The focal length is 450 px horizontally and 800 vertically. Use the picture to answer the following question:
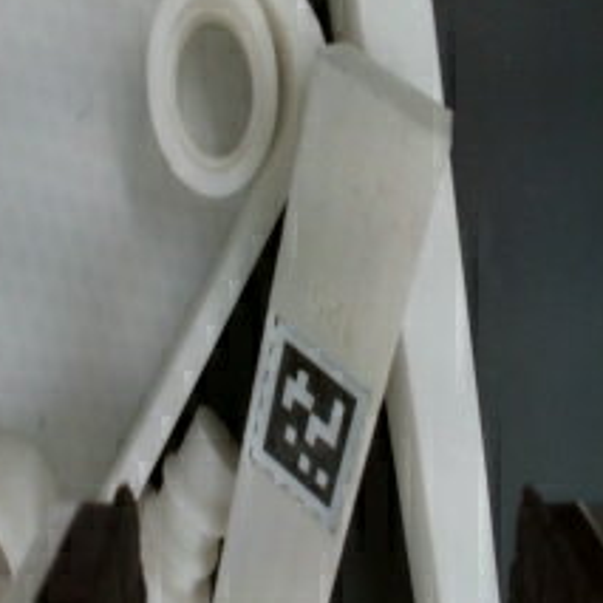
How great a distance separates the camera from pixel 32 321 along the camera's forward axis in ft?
0.452

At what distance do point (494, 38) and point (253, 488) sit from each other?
0.396ft

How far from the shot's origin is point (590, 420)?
0.600 feet

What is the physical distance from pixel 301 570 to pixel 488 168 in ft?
0.345

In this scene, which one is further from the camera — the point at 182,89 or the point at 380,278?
the point at 182,89

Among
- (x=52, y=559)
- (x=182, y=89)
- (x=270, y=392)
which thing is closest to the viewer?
(x=52, y=559)

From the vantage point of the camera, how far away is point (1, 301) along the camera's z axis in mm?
136

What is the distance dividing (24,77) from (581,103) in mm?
190

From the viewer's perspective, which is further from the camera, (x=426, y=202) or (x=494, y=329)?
(x=494, y=329)

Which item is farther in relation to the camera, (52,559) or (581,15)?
(581,15)

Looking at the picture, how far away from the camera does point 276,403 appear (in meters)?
0.114

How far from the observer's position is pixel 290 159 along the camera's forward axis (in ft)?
0.393

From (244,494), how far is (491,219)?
0.107 meters

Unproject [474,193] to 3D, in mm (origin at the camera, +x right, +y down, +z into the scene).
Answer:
(63, -22, 163)

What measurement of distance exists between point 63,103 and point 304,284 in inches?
3.24

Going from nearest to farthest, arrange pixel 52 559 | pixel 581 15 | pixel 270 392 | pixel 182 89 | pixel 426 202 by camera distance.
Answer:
pixel 52 559 < pixel 426 202 < pixel 270 392 < pixel 182 89 < pixel 581 15

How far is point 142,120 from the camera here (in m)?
0.136

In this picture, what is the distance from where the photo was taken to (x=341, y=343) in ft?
0.345

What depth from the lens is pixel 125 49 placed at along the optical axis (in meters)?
0.134

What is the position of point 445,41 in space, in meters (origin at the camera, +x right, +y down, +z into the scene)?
(0.050, -0.051, 0.156)

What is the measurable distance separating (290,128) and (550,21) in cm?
10.7

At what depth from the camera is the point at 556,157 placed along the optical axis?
168mm

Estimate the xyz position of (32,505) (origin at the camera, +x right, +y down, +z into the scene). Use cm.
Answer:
(-7.5, 3.2, 12.6)
